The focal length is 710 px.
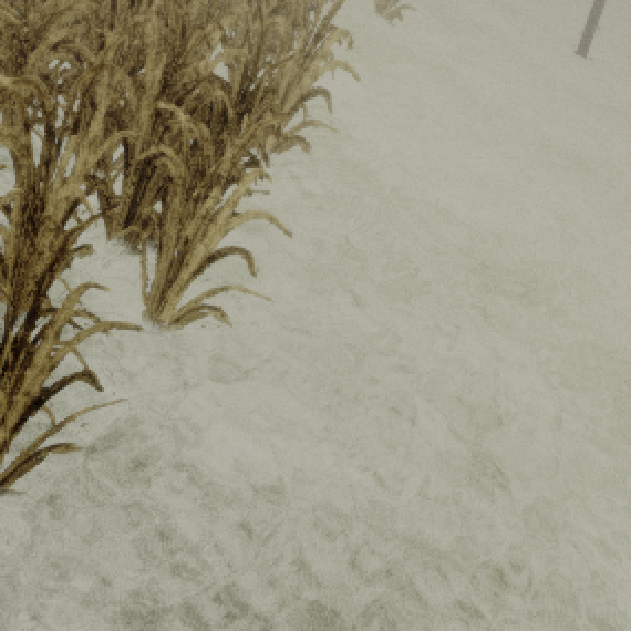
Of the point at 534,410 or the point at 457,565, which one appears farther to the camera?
the point at 534,410

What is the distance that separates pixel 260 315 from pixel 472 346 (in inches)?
90.3

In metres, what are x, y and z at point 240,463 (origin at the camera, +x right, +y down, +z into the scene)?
(-0.48, 0.96, 4.40)

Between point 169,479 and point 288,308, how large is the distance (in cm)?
220

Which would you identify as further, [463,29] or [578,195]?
[463,29]

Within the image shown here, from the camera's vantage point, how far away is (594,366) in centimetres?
773

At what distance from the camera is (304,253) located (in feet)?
21.9

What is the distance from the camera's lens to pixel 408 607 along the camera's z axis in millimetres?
4150

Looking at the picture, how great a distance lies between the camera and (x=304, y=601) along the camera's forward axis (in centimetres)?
385

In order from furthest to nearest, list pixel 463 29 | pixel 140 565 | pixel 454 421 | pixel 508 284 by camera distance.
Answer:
pixel 463 29 → pixel 508 284 → pixel 454 421 → pixel 140 565

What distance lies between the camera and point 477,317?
7315 millimetres

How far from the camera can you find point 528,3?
26.6 m

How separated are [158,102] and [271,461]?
2.26m

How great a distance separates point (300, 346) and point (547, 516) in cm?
234

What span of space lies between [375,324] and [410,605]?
2.73 metres

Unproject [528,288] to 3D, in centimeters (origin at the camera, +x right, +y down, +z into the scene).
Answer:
(246, -26, 841)

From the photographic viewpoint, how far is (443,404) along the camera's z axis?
5920 millimetres

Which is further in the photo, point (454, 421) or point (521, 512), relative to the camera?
point (454, 421)

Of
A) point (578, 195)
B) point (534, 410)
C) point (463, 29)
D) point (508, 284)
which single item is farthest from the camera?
point (463, 29)

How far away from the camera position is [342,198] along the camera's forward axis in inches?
311

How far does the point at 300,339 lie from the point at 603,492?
2931 millimetres

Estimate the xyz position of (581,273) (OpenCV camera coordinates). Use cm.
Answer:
(347, -49, 955)

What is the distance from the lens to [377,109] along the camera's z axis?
34.6ft
